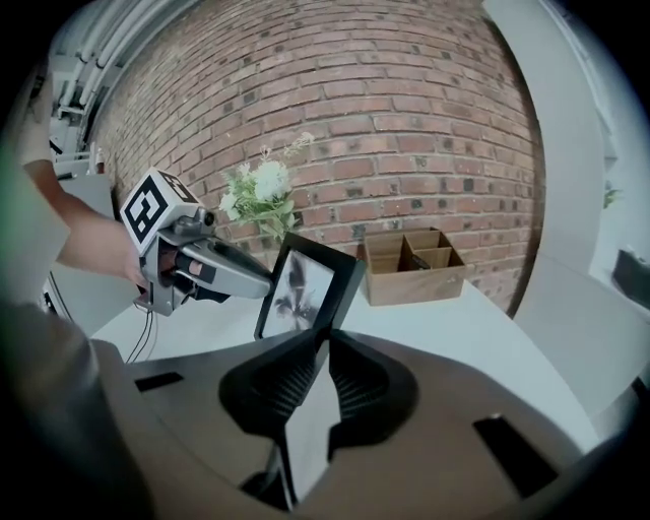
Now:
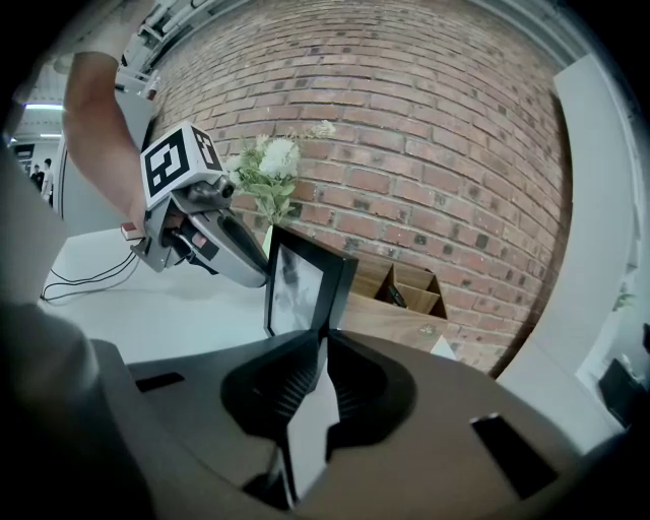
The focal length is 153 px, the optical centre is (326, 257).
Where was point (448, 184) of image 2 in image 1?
[423, 145]
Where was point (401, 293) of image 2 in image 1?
[421, 257]
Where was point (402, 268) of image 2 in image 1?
[412, 235]
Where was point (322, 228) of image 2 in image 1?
[328, 226]
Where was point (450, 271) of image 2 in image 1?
[450, 221]
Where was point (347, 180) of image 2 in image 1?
[334, 174]
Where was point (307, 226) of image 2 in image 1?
[313, 230]
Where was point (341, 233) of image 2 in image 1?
[346, 223]
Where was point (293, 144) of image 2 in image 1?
[280, 164]
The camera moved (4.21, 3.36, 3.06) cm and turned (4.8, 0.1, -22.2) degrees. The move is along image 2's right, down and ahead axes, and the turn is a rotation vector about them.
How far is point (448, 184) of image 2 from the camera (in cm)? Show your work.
Same point in image 1: (423, 145)
Lens distortion: too large to triangulate
Estimated depth ≈ 31.5 cm
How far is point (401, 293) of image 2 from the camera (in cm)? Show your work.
Same point in image 1: (421, 257)
Lens distortion: too large to triangulate
Estimated depth ≈ 25.8 cm
